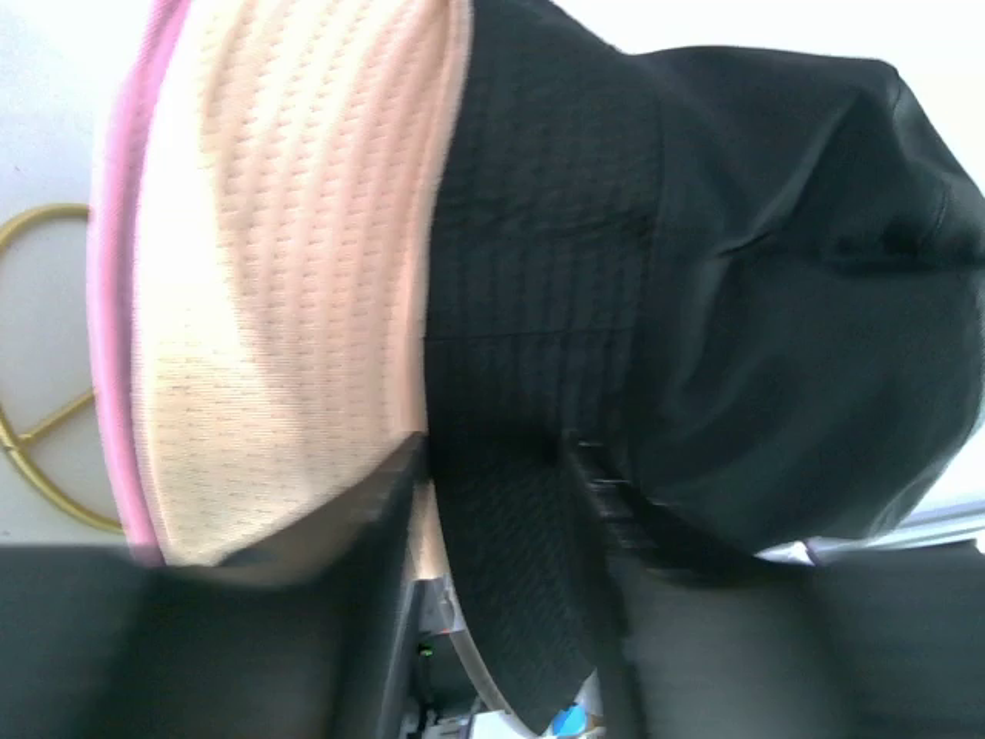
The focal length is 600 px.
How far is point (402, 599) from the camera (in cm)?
10.7
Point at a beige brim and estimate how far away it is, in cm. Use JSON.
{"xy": [302, 127], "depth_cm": 11.1}
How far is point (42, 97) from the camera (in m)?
0.245
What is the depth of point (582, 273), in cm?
12.5
